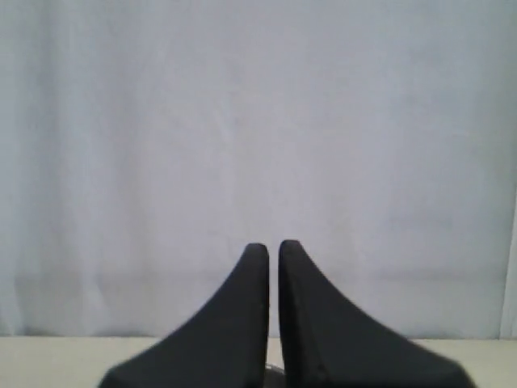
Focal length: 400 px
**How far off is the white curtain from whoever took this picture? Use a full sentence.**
The camera sees the white curtain at a depth of 717 mm.

